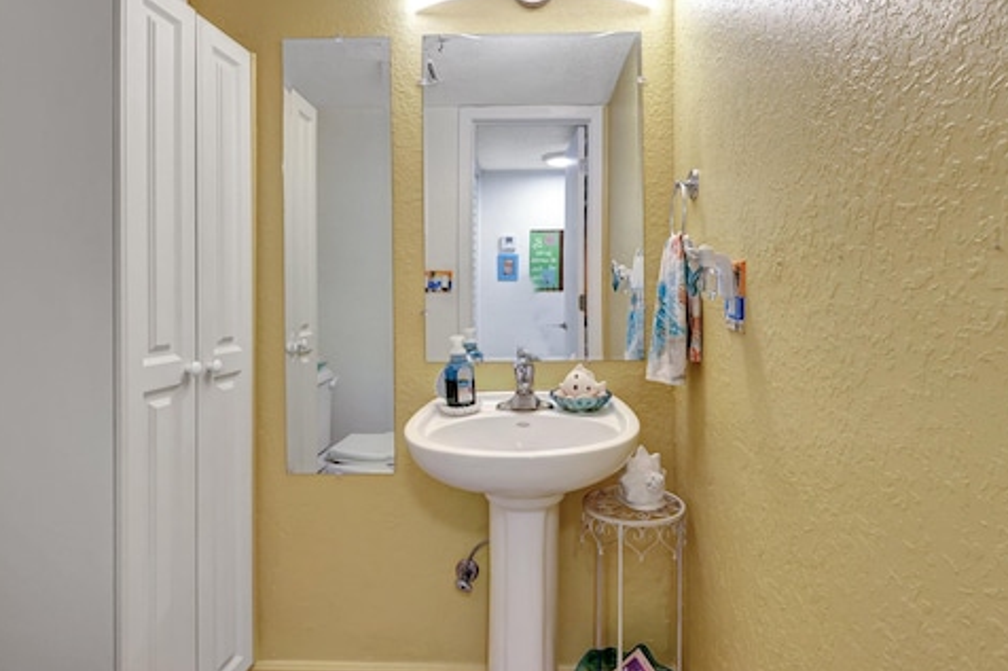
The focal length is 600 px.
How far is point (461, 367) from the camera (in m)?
1.647
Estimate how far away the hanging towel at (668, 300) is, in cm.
146.1
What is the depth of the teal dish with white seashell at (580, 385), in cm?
163.9
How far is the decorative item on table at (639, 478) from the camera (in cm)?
153.7
